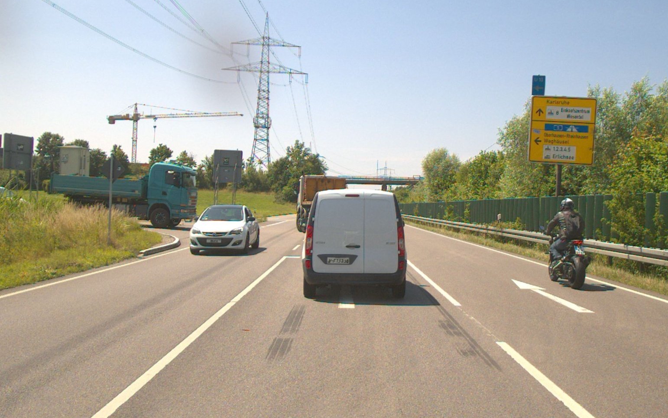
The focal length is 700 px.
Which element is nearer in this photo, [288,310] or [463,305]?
[288,310]

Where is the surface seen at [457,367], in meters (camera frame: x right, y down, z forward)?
(1.20, 1.46, 6.76)

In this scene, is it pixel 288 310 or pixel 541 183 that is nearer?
pixel 288 310

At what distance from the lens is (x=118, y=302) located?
10.9m

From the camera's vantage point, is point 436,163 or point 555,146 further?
point 436,163

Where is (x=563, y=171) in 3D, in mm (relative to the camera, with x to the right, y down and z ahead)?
(9963, -1552, 30021)

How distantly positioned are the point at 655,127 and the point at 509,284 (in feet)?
52.2

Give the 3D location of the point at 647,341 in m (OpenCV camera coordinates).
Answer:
(3.71, 1.49, 8.18)

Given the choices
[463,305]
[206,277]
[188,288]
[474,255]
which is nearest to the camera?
[463,305]

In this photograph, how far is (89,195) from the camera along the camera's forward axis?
3850 cm

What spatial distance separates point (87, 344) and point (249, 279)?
702 centimetres

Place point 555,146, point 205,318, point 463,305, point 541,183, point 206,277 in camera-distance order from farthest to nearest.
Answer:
point 541,183
point 555,146
point 206,277
point 463,305
point 205,318

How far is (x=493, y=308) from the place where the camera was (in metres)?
10.7

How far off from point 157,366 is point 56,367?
3.02 ft

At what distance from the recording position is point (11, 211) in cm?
2042

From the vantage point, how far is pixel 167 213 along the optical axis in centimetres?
3802

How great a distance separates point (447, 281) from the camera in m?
14.5

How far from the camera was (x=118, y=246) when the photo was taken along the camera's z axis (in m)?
20.7

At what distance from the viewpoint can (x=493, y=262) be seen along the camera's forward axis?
19.7 m

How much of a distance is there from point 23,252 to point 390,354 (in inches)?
539

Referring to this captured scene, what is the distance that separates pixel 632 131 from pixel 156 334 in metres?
20.0

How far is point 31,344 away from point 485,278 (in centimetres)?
1010

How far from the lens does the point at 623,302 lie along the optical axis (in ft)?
37.9
